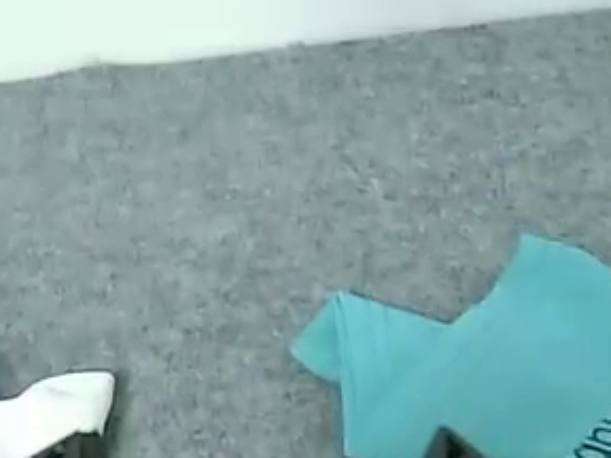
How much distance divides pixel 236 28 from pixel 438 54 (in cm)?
10.4

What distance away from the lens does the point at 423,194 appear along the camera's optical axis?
0.459m

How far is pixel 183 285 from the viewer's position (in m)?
0.433

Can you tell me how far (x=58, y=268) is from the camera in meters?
0.441

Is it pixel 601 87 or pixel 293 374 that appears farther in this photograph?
pixel 601 87

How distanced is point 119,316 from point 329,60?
18.2cm

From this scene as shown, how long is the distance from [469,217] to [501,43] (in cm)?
11.2

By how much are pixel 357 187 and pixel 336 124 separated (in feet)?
0.136

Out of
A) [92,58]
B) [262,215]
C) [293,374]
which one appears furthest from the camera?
[92,58]

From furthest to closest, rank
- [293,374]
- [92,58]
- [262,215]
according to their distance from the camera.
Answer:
1. [92,58]
2. [262,215]
3. [293,374]

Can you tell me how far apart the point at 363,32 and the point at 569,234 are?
0.160 meters

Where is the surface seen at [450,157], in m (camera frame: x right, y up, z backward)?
(0.067, 0.033, -0.471)

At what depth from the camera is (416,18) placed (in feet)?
1.714

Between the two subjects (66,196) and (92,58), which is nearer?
(66,196)

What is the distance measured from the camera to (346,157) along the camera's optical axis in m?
0.474

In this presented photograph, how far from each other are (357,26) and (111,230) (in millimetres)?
174

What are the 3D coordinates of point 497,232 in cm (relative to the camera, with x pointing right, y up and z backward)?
(8.4, -0.2, -44.4)

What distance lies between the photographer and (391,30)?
52.6 centimetres

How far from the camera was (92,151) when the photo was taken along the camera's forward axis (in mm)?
484

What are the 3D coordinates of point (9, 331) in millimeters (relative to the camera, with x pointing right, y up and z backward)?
(-134, -46, -421)

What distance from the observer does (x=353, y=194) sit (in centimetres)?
46.1

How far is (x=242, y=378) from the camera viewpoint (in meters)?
0.404
